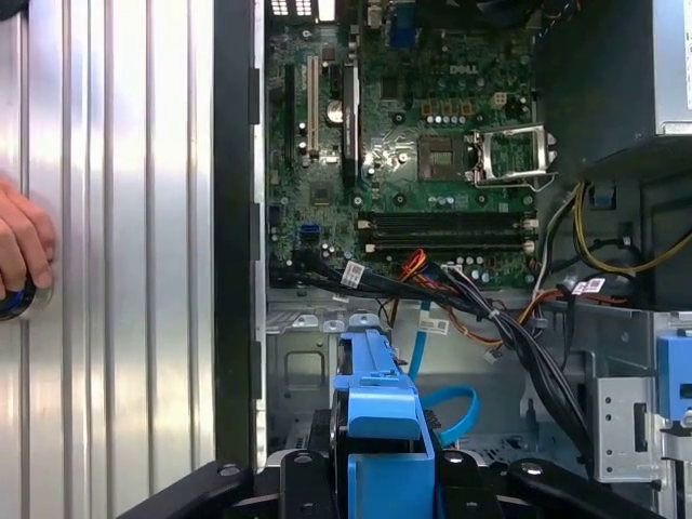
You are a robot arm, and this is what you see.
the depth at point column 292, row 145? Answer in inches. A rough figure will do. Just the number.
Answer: 15
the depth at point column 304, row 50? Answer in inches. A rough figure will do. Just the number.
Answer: 16
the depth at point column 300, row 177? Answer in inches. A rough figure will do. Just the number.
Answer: 15
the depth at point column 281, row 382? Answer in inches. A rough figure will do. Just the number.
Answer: 16
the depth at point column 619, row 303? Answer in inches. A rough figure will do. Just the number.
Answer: 14
